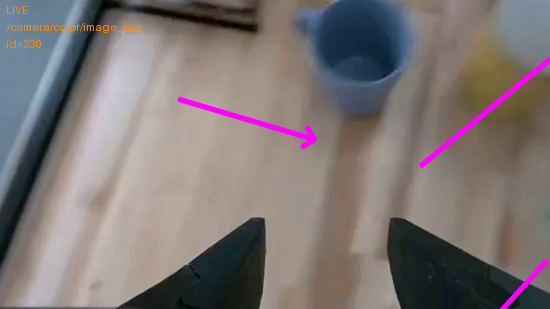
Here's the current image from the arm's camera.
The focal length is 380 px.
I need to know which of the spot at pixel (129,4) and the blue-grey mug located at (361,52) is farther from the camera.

the spot at pixel (129,4)

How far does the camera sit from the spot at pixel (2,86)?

154.0 cm

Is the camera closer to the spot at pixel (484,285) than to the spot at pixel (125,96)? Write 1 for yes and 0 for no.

1

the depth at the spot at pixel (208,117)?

43.1 cm

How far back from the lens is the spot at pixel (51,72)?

46.2 cm

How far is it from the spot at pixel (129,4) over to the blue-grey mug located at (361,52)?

29.9 cm

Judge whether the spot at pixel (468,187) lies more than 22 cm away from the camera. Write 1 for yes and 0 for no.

1

